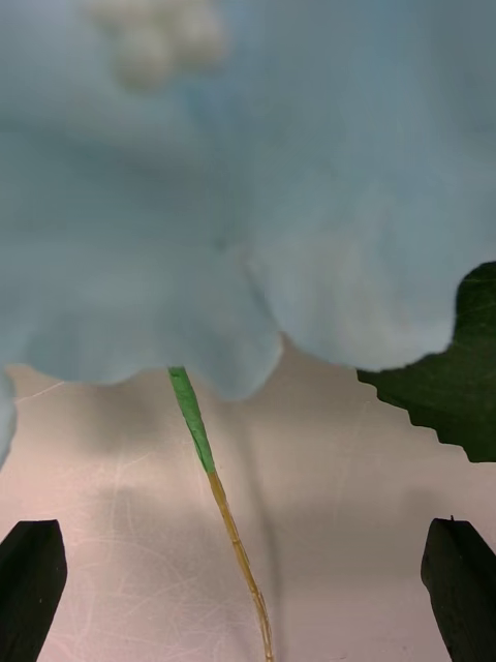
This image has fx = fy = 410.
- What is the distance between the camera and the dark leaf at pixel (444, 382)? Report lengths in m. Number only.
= 0.078
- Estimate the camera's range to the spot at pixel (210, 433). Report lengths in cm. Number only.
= 12.4
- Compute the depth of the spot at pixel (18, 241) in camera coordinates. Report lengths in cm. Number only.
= 10.2
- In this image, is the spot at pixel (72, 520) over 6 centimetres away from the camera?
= Yes.
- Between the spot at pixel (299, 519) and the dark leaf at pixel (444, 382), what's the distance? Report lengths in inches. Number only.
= 3.0
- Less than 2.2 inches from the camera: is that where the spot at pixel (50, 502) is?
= No.
